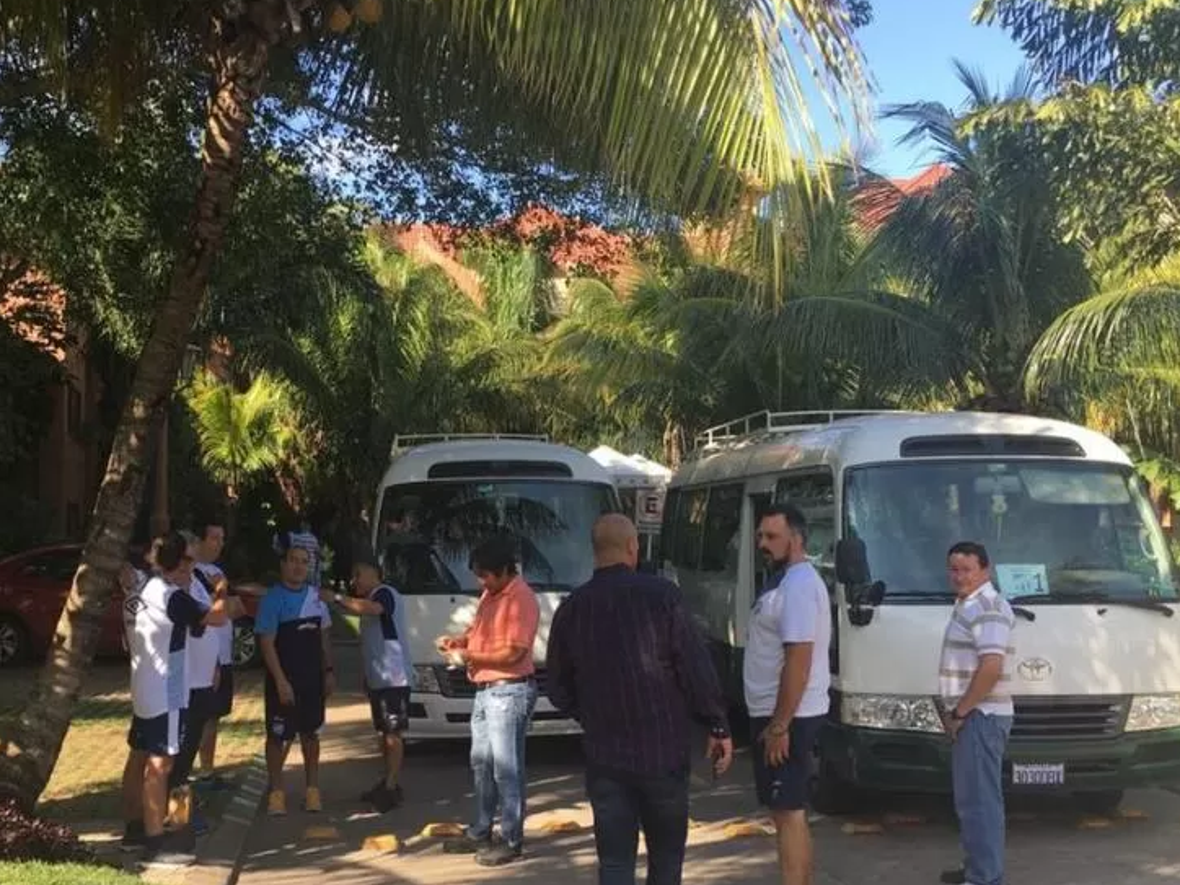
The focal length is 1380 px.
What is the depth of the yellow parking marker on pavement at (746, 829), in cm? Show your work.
Opposite edges: (720, 831), (772, 827)
True span ≈ 31.5 cm
Apparent span = √((772 − 720)² + (831 − 827)²) = 52 px
Distance = focal length × true span ÷ apparent span = 1380 × 31.5 ÷ 52 = 836.0 cm
